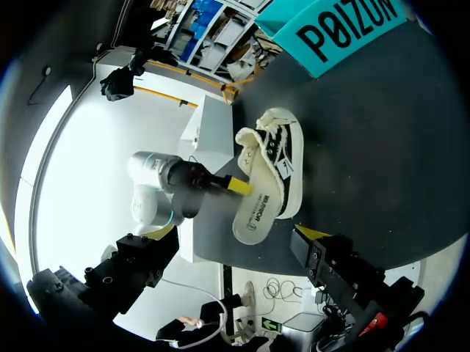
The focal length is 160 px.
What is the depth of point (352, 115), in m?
0.21
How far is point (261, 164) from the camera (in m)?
0.28
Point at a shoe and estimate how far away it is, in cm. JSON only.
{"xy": [277, 136], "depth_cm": 29.5}
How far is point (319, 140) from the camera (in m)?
0.27
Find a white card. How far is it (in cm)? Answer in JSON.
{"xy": [284, 166], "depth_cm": 28.1}
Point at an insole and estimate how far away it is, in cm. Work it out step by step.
Position in the image: (260, 207)
Edges: (248, 195), (279, 205)
Size in the image = √((279 − 248)² + (205 − 195)²) = 33 px
True size ≈ 5.8 cm
Depth = focal length × true size / size in the image = 160 × 5.8 / 33 = 28.1 cm
